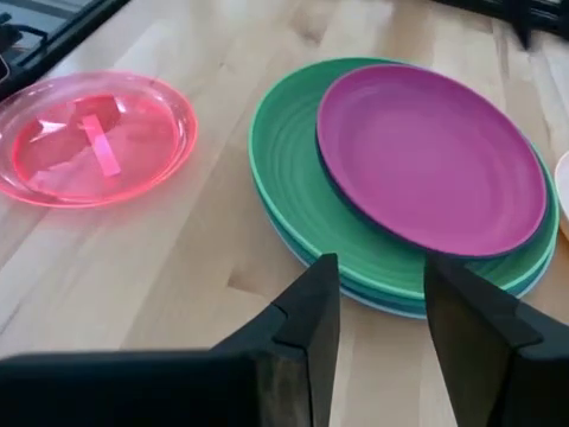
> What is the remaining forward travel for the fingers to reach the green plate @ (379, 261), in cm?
13.2cm
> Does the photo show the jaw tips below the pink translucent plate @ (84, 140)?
yes
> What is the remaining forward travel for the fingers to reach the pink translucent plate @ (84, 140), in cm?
21.7cm
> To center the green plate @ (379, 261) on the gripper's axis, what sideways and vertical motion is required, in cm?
1.4cm to the right and 6.4cm down
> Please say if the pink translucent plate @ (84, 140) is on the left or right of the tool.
left
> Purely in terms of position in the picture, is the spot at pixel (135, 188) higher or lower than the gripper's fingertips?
higher
